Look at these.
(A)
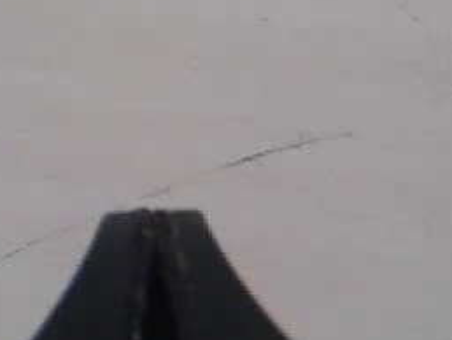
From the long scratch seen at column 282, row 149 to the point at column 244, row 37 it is 8.7 cm.
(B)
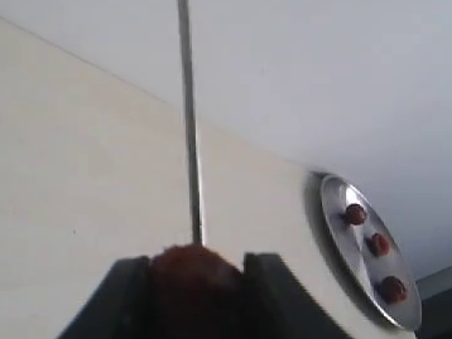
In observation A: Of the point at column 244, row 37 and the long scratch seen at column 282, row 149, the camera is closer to the long scratch seen at column 282, row 149.
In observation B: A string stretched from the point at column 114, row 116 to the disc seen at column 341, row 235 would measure 37.5 cm.
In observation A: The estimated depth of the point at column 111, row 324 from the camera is 8.8 cm.
